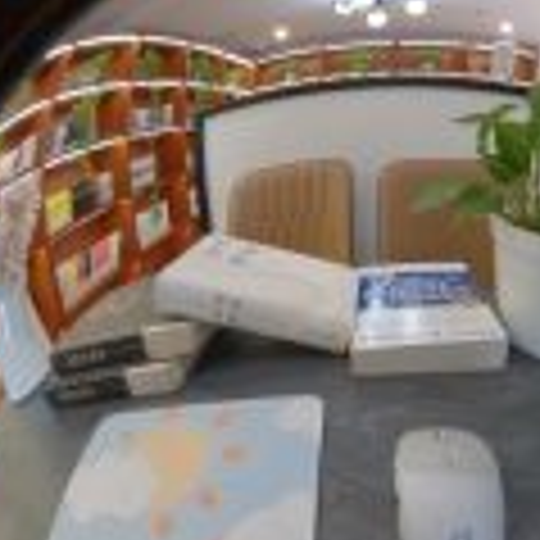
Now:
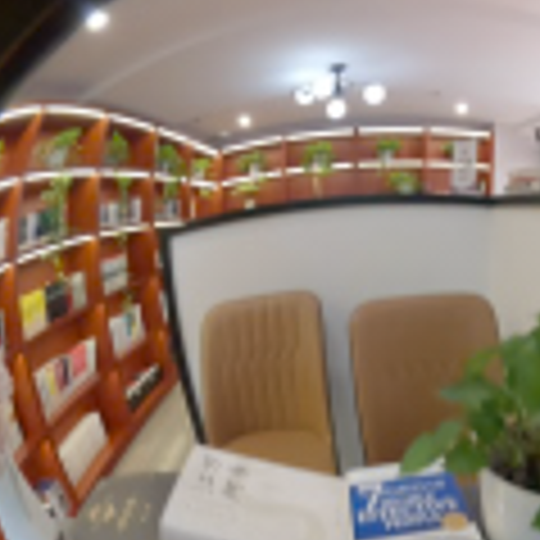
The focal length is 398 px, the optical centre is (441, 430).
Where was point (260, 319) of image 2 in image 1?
[289, 184]
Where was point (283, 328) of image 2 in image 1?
[311, 192]
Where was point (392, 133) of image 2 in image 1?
[433, 46]
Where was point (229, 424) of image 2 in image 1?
hidden
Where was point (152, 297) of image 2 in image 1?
[180, 193]
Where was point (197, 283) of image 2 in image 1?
[228, 157]
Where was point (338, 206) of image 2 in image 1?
[374, 85]
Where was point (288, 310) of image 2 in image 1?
[317, 175]
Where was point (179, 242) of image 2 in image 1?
[210, 123]
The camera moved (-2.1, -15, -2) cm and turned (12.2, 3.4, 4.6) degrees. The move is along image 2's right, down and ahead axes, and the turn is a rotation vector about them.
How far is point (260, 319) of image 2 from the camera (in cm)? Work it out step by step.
Match in image 1: (289, 184)
Lens distortion: too large to triangulate
Depth ≈ 108.8 cm
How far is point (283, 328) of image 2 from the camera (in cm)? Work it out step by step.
Match in image 1: (311, 192)
Lens distortion: too large to triangulate
Depth ≈ 111.1 cm
